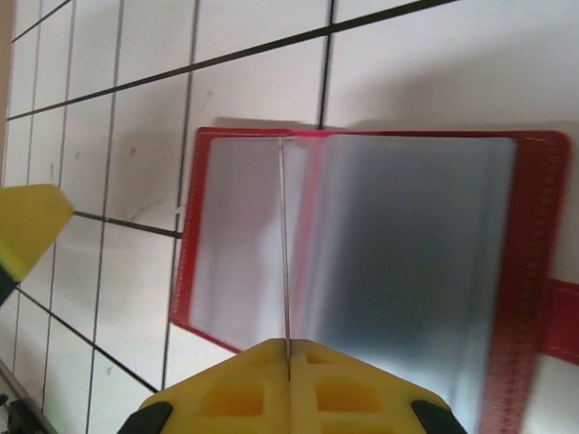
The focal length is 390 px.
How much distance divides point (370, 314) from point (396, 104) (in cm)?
7.8

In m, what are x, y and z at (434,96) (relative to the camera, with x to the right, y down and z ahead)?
(0.050, -0.042, 0.134)

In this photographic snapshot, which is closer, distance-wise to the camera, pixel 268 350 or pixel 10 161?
pixel 268 350

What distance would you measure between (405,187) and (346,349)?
0.065 meters

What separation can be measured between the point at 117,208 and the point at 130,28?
0.132m

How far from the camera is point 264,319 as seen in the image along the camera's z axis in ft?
0.577

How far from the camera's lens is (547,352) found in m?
0.110

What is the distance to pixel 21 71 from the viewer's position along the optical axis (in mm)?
457

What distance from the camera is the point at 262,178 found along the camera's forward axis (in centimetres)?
17.8

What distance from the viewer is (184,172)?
0.748 feet

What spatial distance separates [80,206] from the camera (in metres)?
0.324

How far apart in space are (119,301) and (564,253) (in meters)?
0.263

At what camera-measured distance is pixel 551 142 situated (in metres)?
0.110

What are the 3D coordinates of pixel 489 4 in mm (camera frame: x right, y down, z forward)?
(64, -68, 124)

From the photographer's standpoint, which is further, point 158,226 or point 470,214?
point 158,226

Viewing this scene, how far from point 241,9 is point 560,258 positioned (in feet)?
0.597

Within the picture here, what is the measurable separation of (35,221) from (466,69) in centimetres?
15.8

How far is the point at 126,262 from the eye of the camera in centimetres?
26.9

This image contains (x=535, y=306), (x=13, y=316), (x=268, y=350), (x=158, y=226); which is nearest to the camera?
(x=268, y=350)

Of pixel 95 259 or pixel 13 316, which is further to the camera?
pixel 13 316

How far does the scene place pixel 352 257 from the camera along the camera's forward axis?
0.147 m

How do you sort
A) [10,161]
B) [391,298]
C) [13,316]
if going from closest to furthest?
[391,298], [13,316], [10,161]

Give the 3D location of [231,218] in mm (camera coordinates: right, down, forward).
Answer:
(-28, 1, 190)
